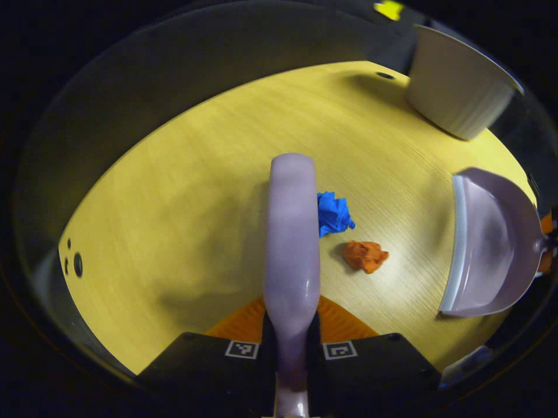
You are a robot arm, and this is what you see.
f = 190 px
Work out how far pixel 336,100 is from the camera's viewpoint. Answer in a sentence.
It's about 25.6 cm away.
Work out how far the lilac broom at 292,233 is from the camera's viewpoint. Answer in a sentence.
It's about 11.7 cm away.
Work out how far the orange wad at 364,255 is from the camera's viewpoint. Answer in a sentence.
It's about 14.8 cm away.
